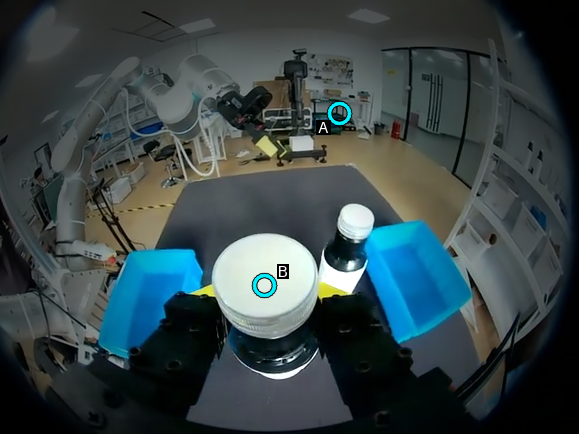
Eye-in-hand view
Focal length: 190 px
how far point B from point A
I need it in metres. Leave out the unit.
4.45

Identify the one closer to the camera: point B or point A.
point B

